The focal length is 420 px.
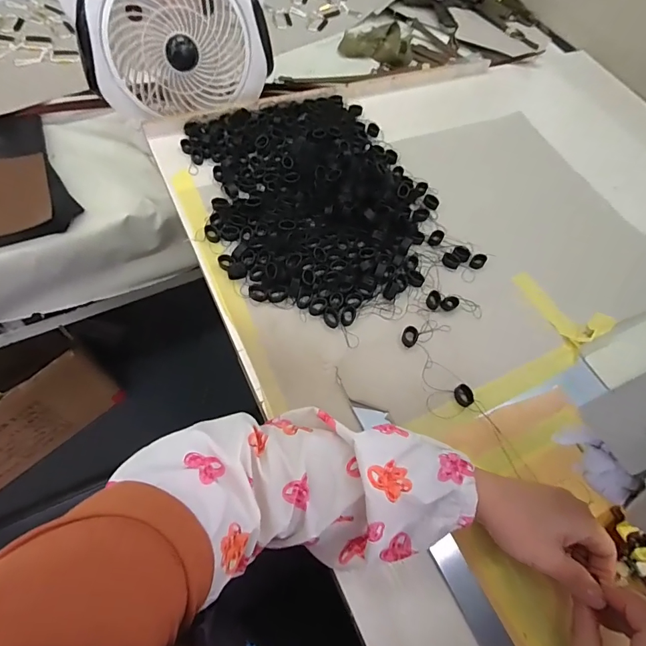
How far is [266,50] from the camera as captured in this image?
608 mm

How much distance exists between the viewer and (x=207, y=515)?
9.80 inches

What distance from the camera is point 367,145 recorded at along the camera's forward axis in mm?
575

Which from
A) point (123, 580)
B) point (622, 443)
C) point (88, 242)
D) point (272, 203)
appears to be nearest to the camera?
point (123, 580)

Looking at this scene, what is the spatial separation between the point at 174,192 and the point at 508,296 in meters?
0.412

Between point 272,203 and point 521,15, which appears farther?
point 521,15

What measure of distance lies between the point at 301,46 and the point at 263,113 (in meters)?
0.404

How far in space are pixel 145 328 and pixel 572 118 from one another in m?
1.237

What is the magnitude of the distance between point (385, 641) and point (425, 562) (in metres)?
0.063

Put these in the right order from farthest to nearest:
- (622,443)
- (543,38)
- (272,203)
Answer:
1. (543,38)
2. (272,203)
3. (622,443)

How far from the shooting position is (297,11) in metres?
0.930

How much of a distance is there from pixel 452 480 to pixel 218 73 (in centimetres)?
60.1

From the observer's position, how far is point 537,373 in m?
0.430

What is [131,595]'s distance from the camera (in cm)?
18.8

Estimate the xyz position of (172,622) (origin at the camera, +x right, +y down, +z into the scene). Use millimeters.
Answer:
(-76, 152, 206)

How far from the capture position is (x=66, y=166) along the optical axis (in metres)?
0.627

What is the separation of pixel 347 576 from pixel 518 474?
6.84 inches

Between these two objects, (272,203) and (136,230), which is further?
(136,230)

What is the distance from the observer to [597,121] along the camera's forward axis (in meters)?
0.713

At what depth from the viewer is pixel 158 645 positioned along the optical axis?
19.5cm

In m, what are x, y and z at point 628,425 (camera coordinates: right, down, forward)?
(0.183, 0.062, 0.251)

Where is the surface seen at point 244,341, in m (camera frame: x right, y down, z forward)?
(-0.079, 0.019, 0.418)

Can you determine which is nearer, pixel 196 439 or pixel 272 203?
pixel 196 439
